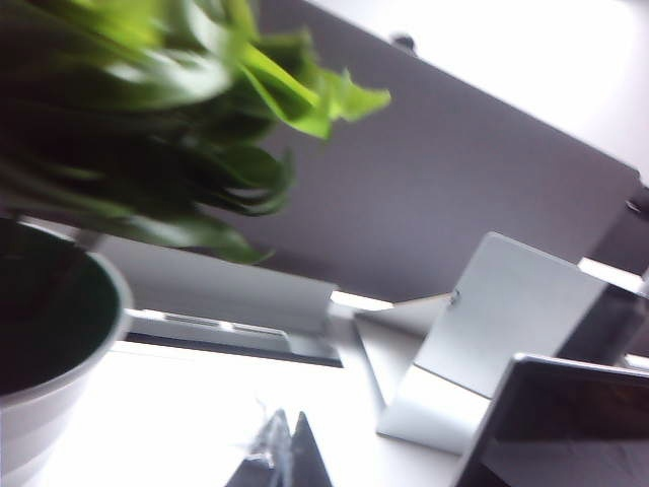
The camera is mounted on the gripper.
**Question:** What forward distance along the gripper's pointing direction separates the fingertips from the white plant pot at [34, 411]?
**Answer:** 77 mm

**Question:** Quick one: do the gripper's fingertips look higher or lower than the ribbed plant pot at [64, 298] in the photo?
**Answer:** Lower

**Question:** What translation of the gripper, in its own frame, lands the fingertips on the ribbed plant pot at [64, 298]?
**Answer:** Left by 151 mm, down by 81 mm, forward by 158 mm

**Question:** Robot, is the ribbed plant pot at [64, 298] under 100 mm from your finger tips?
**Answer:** No

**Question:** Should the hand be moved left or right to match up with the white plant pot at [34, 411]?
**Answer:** Left

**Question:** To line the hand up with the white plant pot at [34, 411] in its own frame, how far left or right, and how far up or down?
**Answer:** Left by 124 mm, down by 85 mm

